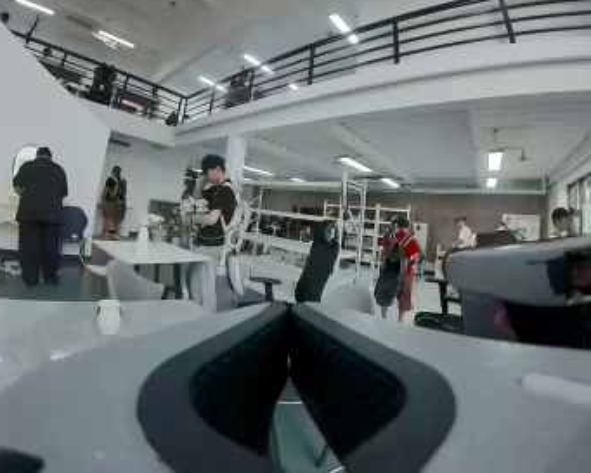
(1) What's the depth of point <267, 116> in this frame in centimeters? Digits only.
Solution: 351
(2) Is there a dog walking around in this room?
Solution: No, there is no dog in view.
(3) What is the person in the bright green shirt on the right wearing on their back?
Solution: The shirt is red, not green, and the person has a dark backpack on.
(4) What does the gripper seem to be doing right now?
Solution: Possibly waiting or approaching, holding nothing visible
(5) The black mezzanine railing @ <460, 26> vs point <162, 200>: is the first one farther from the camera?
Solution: no
